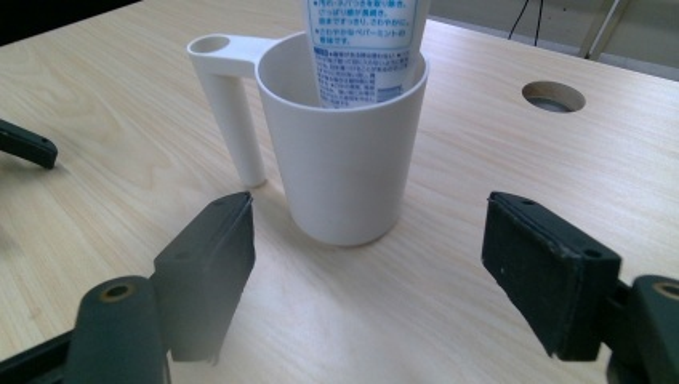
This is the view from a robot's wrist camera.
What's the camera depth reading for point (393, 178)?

approximately 170 mm

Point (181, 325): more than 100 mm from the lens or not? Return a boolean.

false

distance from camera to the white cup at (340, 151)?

approximately 144 mm

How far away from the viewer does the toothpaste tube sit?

approximately 135 mm

